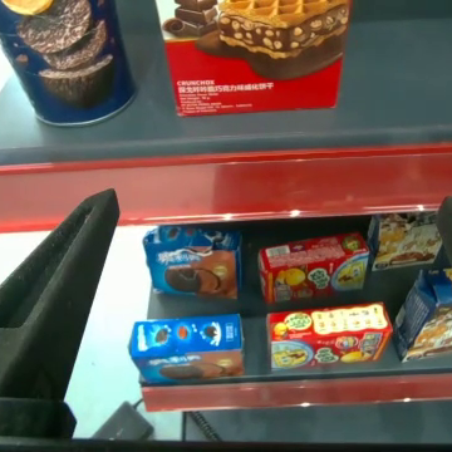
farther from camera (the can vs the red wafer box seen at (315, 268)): red wafer box
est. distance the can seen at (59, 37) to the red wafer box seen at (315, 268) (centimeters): 43.8
